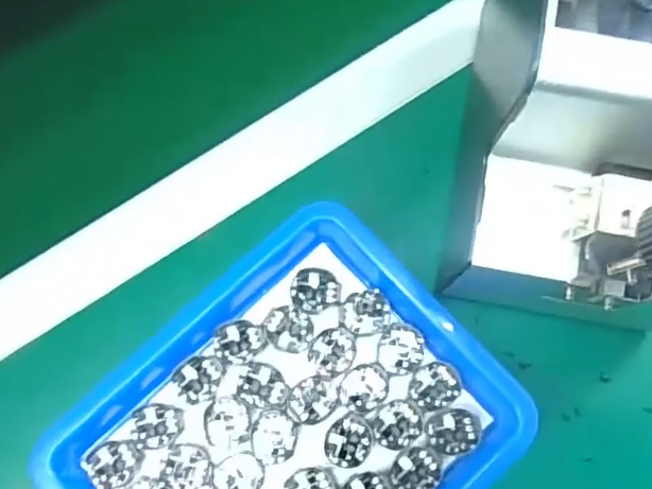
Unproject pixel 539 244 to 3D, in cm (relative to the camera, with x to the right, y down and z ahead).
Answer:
(9.8, 0.2, 29.4)

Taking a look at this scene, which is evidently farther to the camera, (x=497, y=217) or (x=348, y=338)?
(x=348, y=338)

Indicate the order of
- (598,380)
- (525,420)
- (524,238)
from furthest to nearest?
(598,380), (525,420), (524,238)

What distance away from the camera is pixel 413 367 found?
342mm

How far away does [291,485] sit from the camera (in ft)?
1.075

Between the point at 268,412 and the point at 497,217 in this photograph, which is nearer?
the point at 497,217

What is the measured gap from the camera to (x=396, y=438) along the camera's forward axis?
33.2 centimetres

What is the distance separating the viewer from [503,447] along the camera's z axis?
322 mm

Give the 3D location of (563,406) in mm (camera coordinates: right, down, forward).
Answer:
(133, 93, 352)

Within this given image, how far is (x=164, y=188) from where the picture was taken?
394mm

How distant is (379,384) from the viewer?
33.9cm

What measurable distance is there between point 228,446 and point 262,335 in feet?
0.203

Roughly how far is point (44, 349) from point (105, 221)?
8.2cm

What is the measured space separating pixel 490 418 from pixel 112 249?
0.240 m

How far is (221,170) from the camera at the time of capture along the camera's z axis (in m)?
0.409

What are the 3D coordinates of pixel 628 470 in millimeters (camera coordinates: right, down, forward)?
(165, 125, 339)

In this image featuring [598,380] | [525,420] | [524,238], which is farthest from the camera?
[598,380]

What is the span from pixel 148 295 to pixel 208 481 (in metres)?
0.116

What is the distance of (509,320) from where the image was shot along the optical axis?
0.369 meters

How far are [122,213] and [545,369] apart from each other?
263 millimetres

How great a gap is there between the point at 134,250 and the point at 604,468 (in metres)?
0.300

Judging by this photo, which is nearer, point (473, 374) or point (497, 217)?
point (497, 217)

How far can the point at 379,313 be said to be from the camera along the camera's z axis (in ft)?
1.152
